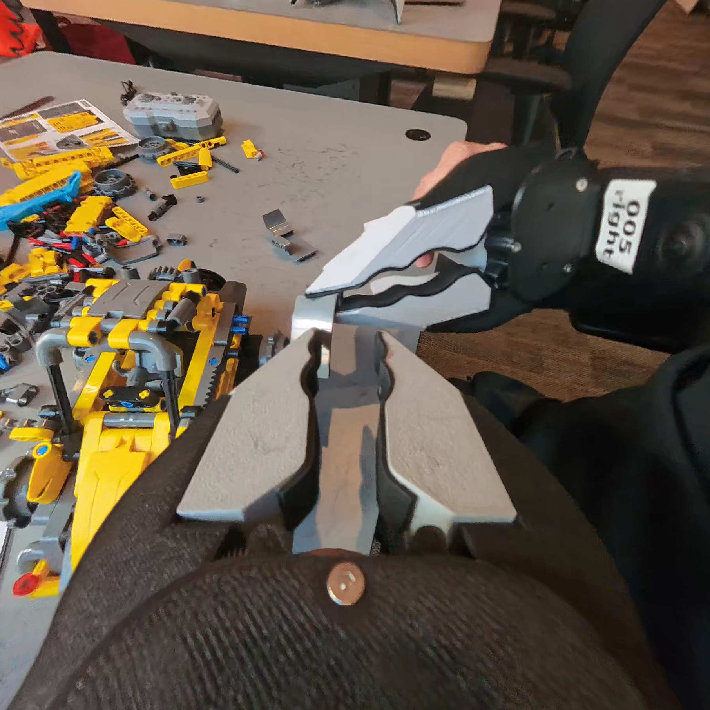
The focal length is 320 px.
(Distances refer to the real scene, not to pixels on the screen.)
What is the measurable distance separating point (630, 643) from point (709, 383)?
21.1 centimetres

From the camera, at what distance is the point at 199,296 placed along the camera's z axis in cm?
15.9

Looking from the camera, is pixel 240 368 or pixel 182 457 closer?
pixel 182 457

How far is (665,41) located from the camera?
315.9cm

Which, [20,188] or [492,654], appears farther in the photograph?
[20,188]

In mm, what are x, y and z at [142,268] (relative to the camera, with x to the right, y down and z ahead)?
(-188, -75, 279)

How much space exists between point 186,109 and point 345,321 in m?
0.40

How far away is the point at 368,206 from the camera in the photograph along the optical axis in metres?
0.35

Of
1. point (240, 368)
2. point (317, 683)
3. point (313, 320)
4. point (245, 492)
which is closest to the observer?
point (317, 683)

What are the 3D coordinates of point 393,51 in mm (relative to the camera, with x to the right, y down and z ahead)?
(52, -410, 440)

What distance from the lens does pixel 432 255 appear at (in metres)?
0.22

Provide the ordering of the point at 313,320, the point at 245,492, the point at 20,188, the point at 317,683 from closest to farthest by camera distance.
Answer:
the point at 317,683, the point at 245,492, the point at 313,320, the point at 20,188

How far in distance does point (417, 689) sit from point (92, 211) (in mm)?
420

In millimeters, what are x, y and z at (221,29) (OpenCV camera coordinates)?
(-196, -475, 472)

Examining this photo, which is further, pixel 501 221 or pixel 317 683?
pixel 501 221

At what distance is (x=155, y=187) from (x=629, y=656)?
0.46m

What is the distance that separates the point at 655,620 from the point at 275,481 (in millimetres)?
183

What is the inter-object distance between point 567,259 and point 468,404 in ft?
0.47

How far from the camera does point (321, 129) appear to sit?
0.44 metres

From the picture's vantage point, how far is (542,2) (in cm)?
167.8

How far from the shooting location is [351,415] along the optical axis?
21.3cm

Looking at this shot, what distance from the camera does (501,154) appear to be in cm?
15.0

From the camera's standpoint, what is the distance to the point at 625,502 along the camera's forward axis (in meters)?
0.17
